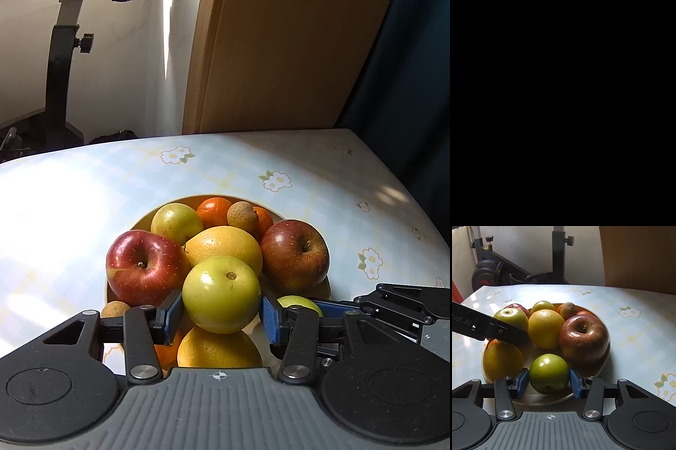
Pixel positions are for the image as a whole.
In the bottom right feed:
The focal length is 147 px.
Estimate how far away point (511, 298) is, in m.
0.418
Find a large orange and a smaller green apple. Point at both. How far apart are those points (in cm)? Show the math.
Large orange: pixel (503, 358), depth ≈ 17.1 cm
Smaller green apple: pixel (549, 372), depth ≈ 12.4 cm
Offset in the image plane ≈ 5.6 cm
Depth offset = 17.1 − 12.4 = 4.7 cm
Distance = √(offset in the image plane² + depth offset²) = √(5.6² + 4.7²) = 7.3 cm
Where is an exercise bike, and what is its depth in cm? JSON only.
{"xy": [511, 265], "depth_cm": 83.4}
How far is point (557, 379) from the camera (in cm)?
12.4
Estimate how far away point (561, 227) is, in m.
0.567
